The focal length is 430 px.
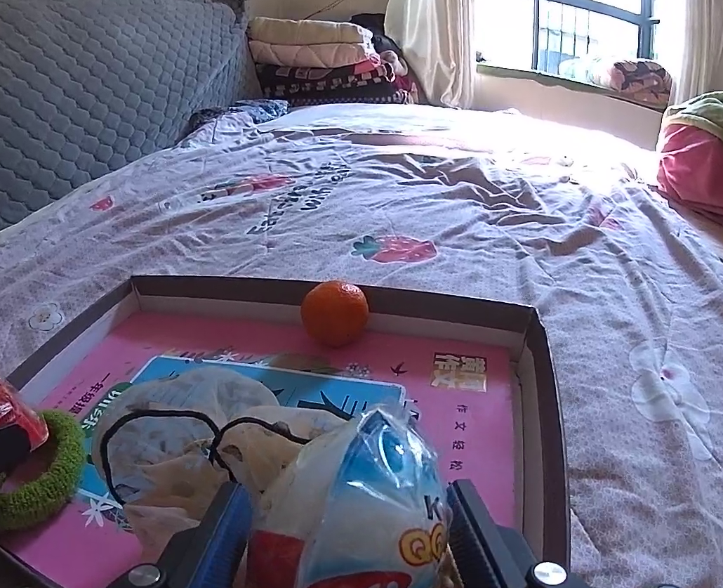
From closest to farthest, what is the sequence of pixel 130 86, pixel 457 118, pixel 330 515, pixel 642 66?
pixel 330 515
pixel 130 86
pixel 457 118
pixel 642 66

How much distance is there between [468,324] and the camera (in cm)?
25.9

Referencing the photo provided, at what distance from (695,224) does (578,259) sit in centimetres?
38.0

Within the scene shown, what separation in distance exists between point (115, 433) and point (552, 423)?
0.563 feet

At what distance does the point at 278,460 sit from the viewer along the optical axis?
0.427ft

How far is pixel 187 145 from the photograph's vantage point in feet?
2.675

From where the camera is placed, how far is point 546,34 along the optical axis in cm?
269.3

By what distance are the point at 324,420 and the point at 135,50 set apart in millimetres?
1273

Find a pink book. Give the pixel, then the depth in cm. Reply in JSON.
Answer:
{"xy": [460, 442], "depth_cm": 18.9}

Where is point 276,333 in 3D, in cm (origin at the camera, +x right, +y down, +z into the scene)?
(-5.6, 2.5, 27.7)

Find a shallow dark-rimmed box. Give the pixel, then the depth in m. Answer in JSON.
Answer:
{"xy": [552, 421], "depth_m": 0.167}

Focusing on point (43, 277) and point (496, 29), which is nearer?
point (43, 277)

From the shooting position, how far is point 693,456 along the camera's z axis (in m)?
0.164

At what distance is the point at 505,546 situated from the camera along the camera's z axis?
2.98 inches

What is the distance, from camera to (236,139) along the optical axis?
0.903 m

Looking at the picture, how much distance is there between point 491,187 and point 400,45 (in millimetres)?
2115

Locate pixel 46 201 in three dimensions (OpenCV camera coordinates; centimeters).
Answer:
(-65.2, -23.3, 72.2)

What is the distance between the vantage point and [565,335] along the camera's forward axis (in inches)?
10.77

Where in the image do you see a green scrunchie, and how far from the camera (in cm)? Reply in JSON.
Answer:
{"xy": [31, 485], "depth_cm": 13.9}

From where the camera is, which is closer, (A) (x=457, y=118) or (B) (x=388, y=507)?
(B) (x=388, y=507)

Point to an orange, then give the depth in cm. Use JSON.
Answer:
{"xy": [335, 310], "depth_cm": 25.0}
